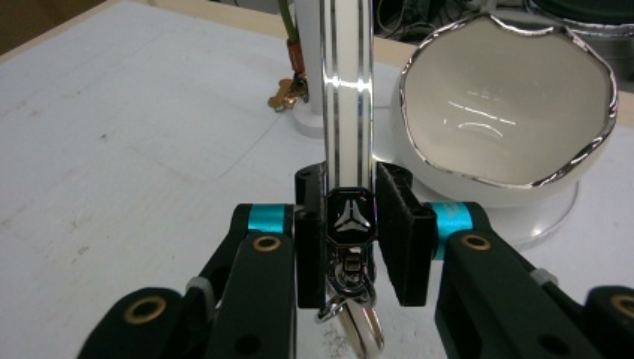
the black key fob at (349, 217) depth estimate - 9.1 cm.
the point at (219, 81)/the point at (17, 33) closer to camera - The point at (219, 81).
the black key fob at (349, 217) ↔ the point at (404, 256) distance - 1.8 cm.
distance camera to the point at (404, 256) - 8.2 cm.
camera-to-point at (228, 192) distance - 29.3 cm.
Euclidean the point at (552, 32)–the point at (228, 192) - 26.5 cm.
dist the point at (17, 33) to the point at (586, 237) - 206.5 cm.
